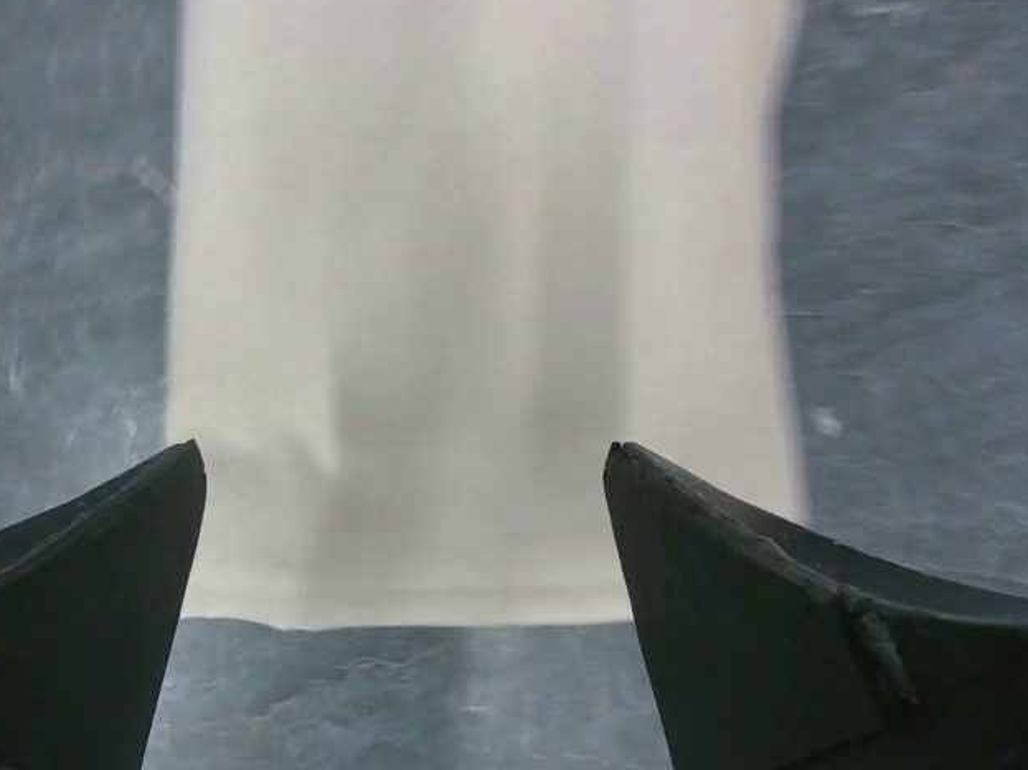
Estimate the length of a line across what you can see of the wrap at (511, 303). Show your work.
Real span ≈ 21.7 cm
Edge pixels: (169, 303), (779, 303)
Span in pixels = 779 − 169 = 610 px
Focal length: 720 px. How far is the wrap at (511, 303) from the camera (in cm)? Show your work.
Depth = focal length × real span / span in pixels = 720 × 21.7 / 610 = 25.6 cm
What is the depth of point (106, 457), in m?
0.25
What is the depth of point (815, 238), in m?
0.25
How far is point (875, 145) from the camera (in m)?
0.25
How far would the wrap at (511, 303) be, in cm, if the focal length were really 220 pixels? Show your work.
Depth = focal length × real span / span in pixels = 220 × 21.7 / 610 = 7.8 cm
